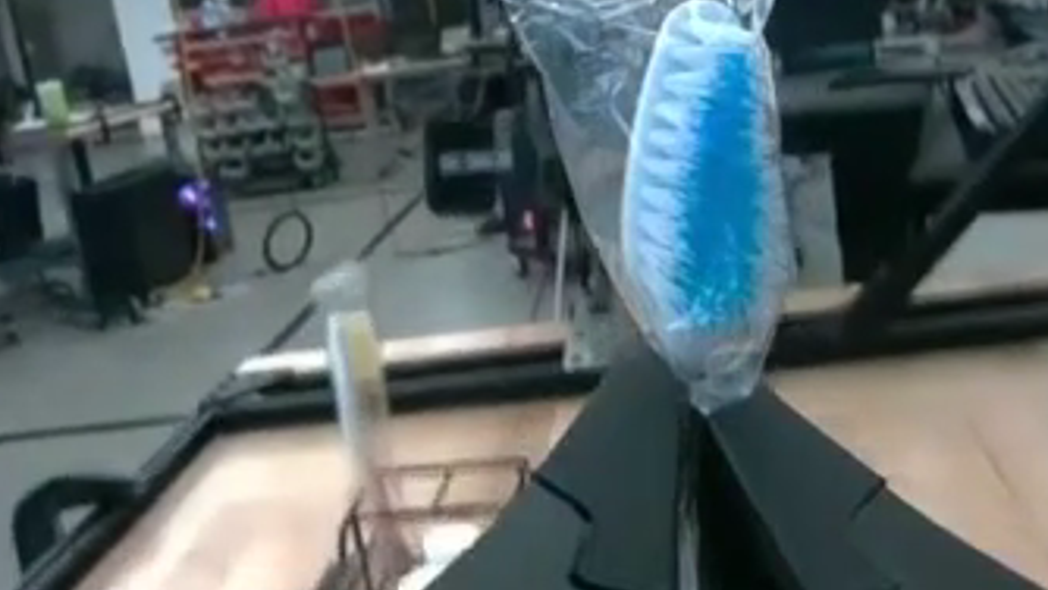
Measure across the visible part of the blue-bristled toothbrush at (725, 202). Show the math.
Actual size ≈ 1.7 cm
Edges: (622, 213), (784, 197)
Size in pixels = √((784 − 622)² + (213 − 197)²) = 163 px
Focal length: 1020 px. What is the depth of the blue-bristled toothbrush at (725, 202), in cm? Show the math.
Depth = focal length × actual size / size in pixels = 1020 × 1.7 / 163 = 10.6 cm
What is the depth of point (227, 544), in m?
0.709
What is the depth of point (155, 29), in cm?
457.7
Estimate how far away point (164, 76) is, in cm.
462.6
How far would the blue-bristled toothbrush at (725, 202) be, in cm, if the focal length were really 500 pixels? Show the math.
Depth = focal length × actual size / size in pixels = 500 × 1.7 / 163 = 5.2 cm
